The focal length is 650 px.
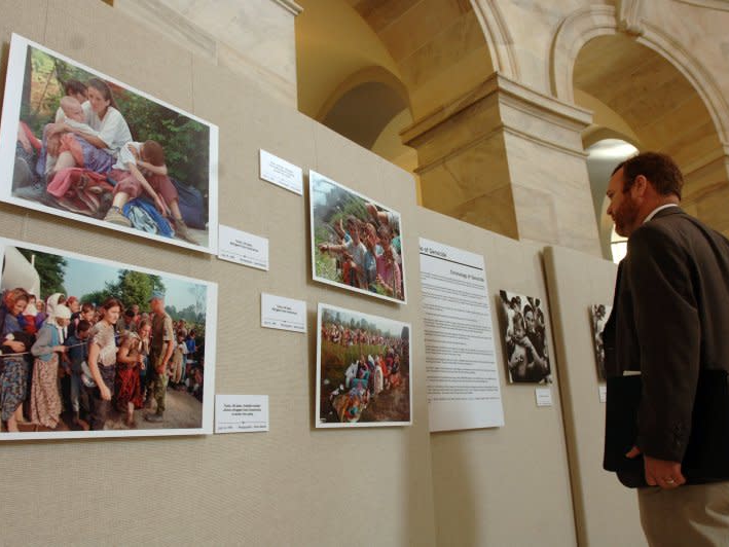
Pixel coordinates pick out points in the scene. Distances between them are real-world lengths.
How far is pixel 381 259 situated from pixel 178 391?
3.97ft

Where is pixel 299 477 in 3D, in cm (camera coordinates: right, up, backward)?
(-22, -70, -224)

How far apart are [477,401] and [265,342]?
172cm

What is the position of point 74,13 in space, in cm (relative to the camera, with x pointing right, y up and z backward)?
(-87, 78, -194)

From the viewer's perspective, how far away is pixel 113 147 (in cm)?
192

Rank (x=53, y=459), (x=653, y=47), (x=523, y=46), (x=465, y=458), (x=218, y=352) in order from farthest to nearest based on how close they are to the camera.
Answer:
(x=653, y=47), (x=523, y=46), (x=465, y=458), (x=218, y=352), (x=53, y=459)

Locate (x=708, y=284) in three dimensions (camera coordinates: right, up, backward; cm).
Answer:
(129, -4, -244)

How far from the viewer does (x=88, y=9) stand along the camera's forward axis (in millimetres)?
1976

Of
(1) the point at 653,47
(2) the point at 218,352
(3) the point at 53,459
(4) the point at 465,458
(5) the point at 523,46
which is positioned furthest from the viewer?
(1) the point at 653,47

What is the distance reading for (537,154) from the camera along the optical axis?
593 centimetres

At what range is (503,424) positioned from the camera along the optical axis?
12.2ft

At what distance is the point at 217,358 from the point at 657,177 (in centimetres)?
205

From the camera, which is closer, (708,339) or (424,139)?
(708,339)

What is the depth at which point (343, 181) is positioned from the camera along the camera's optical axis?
285 cm

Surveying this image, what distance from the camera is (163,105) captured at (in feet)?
6.89

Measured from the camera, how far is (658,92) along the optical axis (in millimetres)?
8246

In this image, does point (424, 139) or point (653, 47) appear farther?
point (653, 47)

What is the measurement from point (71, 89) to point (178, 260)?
577mm

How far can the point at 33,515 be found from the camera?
1.56 metres

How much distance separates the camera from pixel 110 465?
5.66 ft

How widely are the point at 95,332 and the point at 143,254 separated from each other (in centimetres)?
31

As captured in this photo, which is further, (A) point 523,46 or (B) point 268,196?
(A) point 523,46

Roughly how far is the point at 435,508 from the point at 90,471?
192 cm
